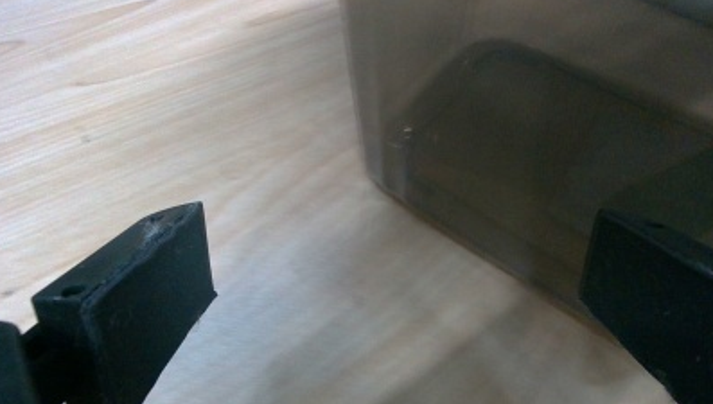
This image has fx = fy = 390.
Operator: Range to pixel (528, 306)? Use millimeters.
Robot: 126 mm.
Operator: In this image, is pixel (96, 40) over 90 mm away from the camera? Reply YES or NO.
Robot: YES.
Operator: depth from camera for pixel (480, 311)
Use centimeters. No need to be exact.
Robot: 13 cm.
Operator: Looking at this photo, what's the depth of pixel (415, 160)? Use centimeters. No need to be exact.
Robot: 17 cm.
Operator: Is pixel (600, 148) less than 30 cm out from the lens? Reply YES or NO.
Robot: YES.
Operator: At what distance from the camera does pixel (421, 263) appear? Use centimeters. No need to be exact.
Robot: 13 cm.
